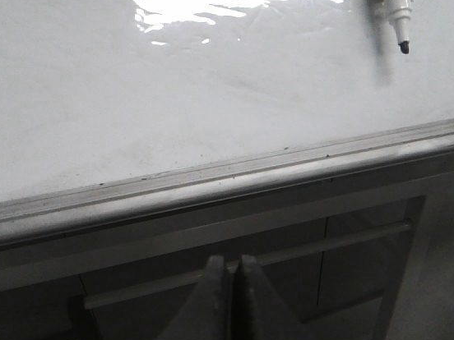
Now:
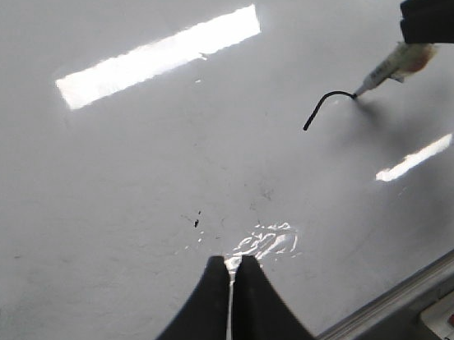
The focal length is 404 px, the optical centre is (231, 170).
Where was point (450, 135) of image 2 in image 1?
out of view
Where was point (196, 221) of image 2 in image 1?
out of view
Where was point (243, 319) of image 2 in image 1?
on the gripper
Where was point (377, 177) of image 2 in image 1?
out of view
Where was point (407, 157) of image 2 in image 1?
out of view
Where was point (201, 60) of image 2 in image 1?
out of view
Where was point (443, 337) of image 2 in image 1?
out of view
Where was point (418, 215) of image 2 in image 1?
out of view
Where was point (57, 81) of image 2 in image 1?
out of view
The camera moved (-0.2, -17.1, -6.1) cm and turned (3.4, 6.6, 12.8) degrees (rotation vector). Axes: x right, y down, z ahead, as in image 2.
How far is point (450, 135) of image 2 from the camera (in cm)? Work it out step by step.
Match in image 1: out of view, so can't triangulate
Depth by eye ≈ 41.2 cm
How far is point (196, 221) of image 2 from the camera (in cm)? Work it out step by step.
Match in image 1: out of view, so can't triangulate
Depth by eye ≈ 32.9 cm
